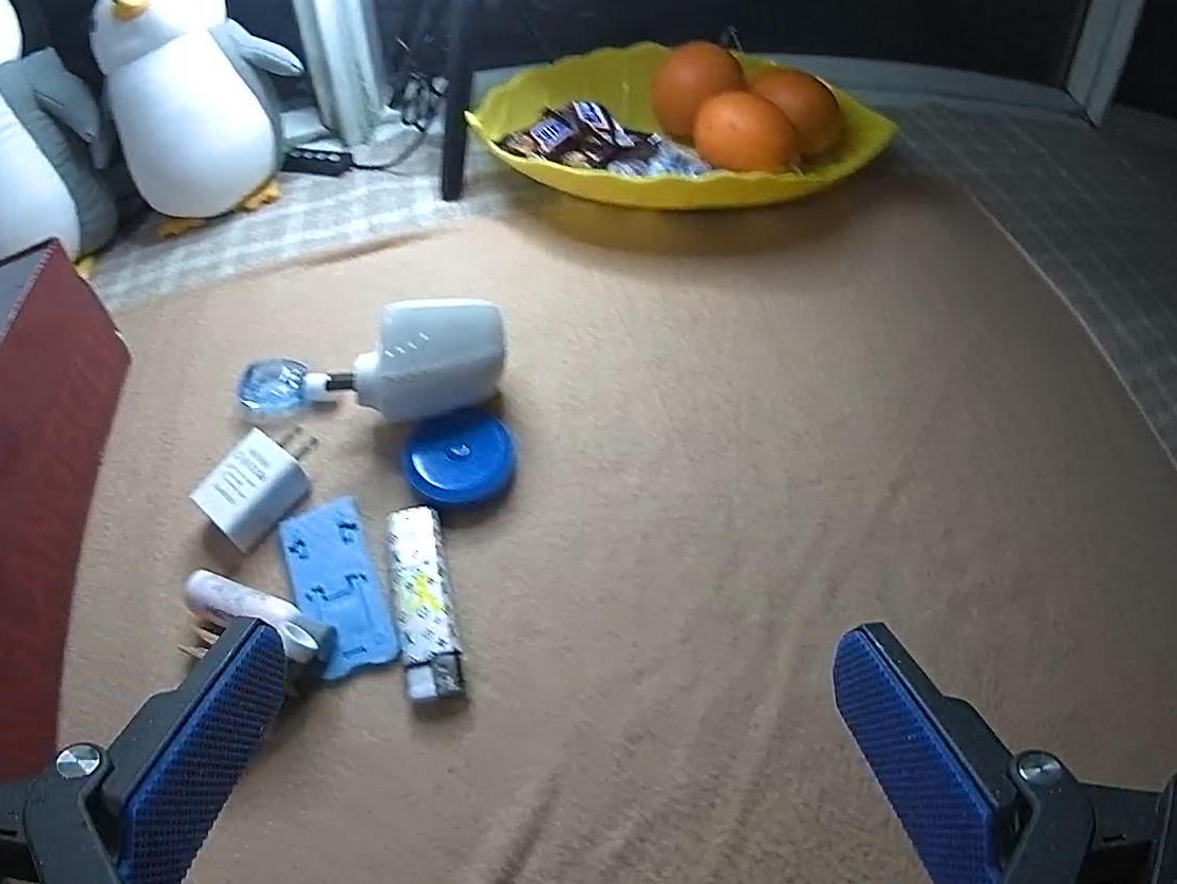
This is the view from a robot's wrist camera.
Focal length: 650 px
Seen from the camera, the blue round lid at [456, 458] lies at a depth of 0.285 m.
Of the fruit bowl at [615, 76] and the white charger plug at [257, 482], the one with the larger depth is the fruit bowl.
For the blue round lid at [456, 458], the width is 0.050 m.
